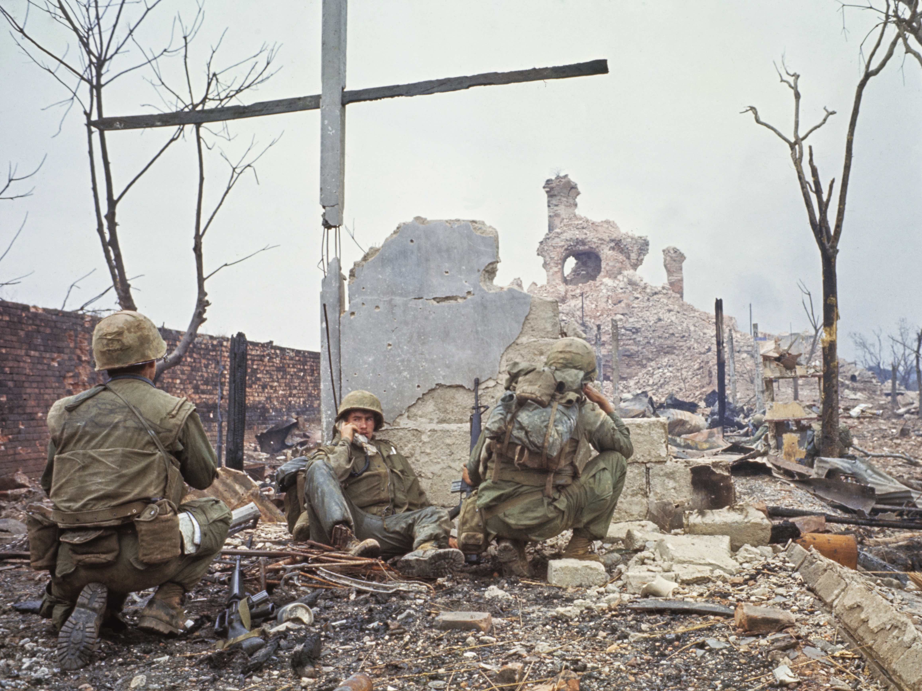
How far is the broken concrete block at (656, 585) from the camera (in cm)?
346.5
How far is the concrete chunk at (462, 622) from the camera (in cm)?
294.9
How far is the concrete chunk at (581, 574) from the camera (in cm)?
377.0
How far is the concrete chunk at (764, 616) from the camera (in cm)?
285.2
